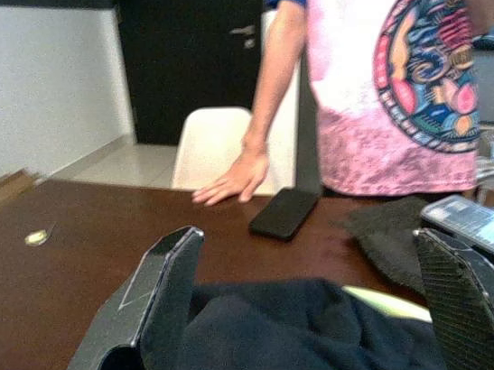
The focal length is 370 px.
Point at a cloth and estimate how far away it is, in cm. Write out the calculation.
Location: (389, 36)
Edges: (311, 87), (473, 74)
Apparent size = sqrt((473 - 311)^2 + (87 - 74)^2) = 163 px
Actual size ≈ 32.1 cm
Distance = focal length * actual size / apparent size = 370 * 32.1 / 163 = 72.9 cm
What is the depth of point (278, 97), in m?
0.789
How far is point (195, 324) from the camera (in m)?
0.232
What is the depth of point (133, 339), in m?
0.067
